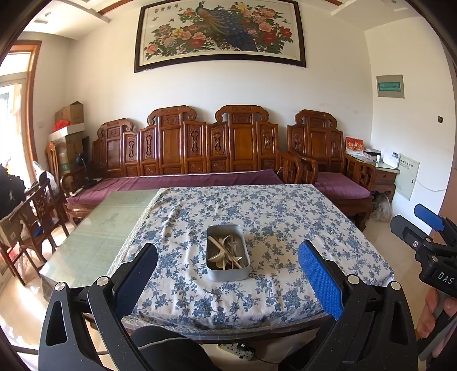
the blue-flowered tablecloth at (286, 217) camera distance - 742 millimetres
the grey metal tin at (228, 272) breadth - 136 millimetres
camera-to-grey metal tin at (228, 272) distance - 433 millimetres
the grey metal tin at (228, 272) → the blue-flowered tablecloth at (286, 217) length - 415 millimetres
